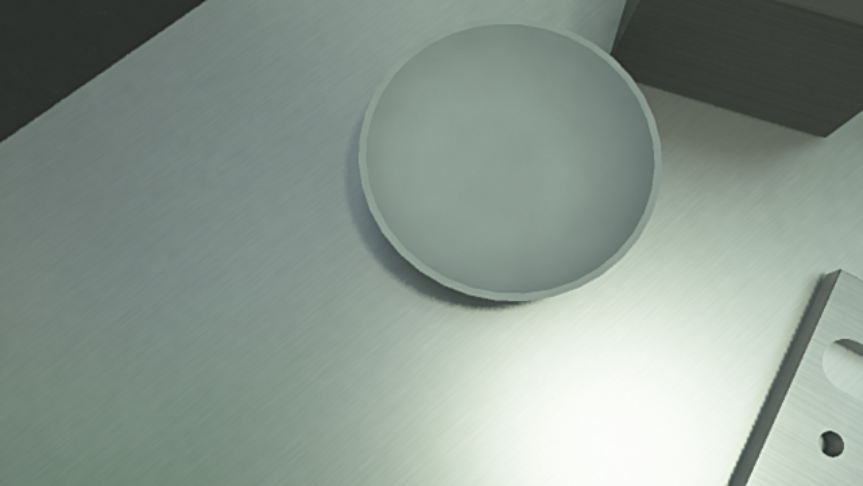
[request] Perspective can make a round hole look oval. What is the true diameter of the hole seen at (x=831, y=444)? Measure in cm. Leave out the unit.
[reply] 1.0
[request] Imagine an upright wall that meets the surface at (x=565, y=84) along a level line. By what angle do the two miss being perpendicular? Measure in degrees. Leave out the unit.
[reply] 45
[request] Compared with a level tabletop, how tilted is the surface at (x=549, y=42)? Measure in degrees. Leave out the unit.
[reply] 65
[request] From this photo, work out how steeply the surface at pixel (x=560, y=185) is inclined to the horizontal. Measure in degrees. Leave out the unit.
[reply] 0
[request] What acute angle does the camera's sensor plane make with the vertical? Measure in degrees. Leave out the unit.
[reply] 75
